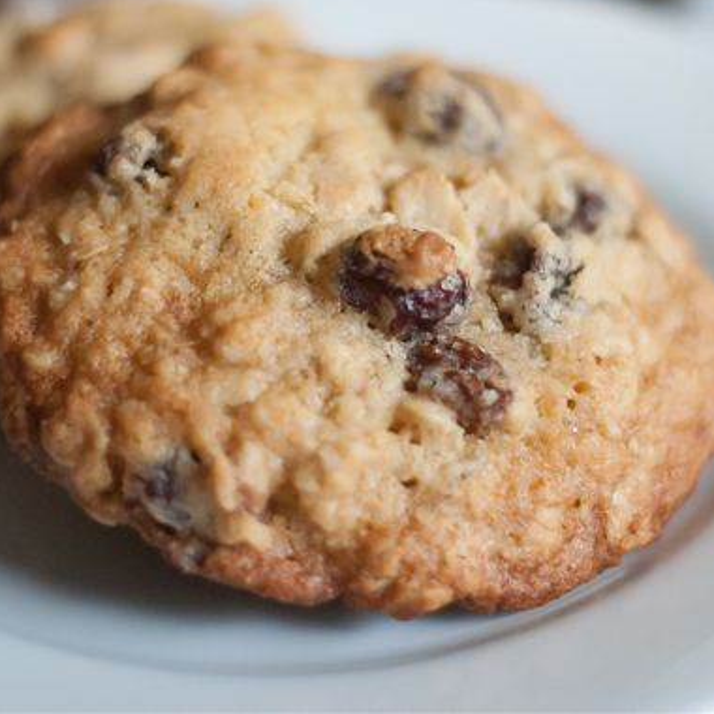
Question: What's the z-distance of the raisin at column 403, row 280 from the camera, in inches? Just the number.
Answer: 7.8

Question: Which is the more distant of the spot at pixel column 641, row 450 and the spot at pixel column 119, row 42?
Answer: spot at pixel column 119, row 42

Question: Checking: how far is the spot at pixel column 200, row 126 from my camera right now, in inches? Just the number.
Answer: 8.3

Question: Checking: how far is the spot at pixel column 121, row 303 from my camera right now, in inches? Just the number.
Answer: 7.9

Question: Roughly how far is the spot at pixel column 200, row 126 from the raisin at column 403, row 280 in the actual scene, in inches? Just the number.
Answer: 1.1

